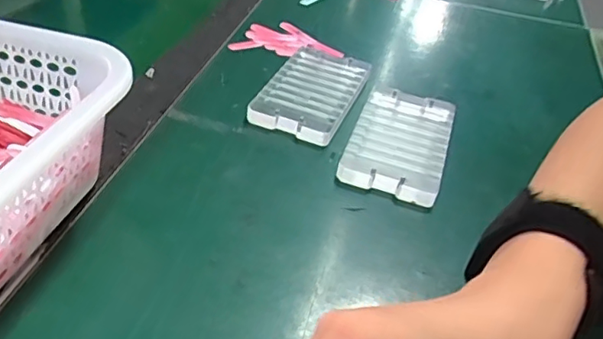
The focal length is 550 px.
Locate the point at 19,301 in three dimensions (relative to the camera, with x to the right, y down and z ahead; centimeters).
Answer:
(-14.9, 6.9, 27.1)

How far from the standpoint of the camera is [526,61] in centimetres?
51.9

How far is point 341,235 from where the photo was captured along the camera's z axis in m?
0.341

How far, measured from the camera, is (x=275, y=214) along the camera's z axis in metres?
0.352

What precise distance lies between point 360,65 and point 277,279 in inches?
9.27

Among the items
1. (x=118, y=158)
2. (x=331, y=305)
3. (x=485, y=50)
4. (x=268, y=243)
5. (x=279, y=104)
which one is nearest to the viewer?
(x=331, y=305)

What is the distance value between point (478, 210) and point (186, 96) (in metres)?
0.233

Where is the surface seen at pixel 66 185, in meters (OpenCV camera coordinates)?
(-0.132, 0.008, 0.294)

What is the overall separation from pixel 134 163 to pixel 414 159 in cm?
19.5

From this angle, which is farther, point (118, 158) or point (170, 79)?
point (170, 79)

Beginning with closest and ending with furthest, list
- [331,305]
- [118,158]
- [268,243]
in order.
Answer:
[331,305]
[268,243]
[118,158]

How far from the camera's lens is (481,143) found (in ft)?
1.372

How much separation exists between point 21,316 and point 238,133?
20.4 centimetres

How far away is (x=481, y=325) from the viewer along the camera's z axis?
183mm

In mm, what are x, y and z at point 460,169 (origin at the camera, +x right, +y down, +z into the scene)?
(109, 0, 395)

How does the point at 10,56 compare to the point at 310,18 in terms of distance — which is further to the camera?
the point at 310,18

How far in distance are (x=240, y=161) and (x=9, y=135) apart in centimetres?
15.3

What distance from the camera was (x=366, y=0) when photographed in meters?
0.607

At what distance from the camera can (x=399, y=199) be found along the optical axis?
0.374 m

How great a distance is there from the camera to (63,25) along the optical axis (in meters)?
1.801

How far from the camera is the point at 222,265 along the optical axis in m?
0.313

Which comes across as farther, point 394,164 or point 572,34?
point 572,34

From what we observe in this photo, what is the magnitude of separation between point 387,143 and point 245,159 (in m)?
0.103
